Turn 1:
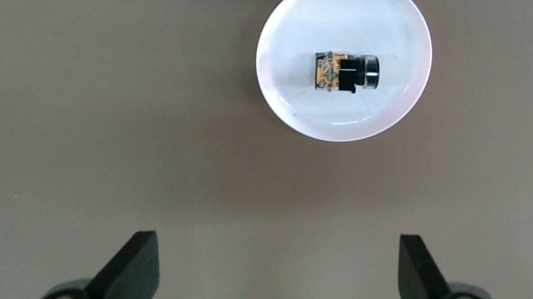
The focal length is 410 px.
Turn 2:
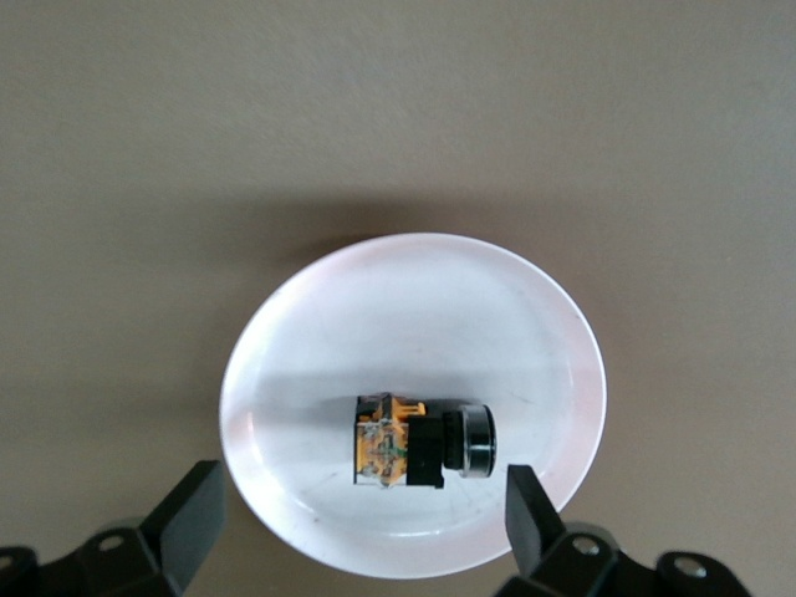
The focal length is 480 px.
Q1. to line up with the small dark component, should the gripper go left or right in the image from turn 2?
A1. Right.

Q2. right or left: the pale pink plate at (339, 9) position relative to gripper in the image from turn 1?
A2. Right.

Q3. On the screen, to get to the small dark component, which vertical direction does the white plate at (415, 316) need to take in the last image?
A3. Down.

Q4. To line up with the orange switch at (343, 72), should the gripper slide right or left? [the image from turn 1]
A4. Right.

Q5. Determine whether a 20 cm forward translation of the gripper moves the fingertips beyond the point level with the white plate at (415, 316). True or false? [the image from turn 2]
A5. True.

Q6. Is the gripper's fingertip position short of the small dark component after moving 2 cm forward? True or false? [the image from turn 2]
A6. True.

